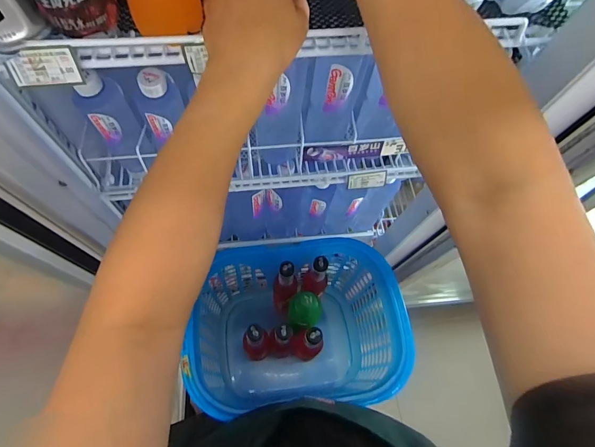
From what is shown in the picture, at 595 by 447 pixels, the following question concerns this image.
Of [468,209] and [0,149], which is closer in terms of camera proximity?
[468,209]

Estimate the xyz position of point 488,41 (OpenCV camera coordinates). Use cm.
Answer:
(12.1, -11.6, 23.0)

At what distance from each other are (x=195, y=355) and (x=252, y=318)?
277 mm

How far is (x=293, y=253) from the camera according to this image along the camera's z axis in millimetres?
783

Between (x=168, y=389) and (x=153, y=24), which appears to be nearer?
(x=168, y=389)

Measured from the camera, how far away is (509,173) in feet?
0.74

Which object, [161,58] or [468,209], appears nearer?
[468,209]

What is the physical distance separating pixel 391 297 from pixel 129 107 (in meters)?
0.55

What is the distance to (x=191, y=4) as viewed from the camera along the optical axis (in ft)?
0.97

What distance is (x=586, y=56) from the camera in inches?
13.06

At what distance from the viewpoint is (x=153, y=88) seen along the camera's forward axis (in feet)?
1.27

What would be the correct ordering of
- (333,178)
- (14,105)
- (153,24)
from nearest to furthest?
1. (153,24)
2. (14,105)
3. (333,178)

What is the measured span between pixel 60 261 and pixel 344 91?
1.405 ft

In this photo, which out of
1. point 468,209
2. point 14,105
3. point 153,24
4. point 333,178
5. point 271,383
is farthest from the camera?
point 271,383

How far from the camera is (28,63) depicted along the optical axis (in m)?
0.29

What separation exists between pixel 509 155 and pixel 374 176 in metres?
0.34

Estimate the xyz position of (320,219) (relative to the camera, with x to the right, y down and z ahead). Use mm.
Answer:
(51, -8, 815)

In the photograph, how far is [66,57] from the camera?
0.29 meters

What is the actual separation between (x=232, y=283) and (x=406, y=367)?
0.43 metres

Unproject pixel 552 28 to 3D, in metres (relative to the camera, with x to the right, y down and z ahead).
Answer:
(0.249, -0.191, 0.359)

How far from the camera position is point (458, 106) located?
22.5 centimetres

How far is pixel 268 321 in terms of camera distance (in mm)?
868

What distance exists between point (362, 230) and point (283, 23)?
620 mm
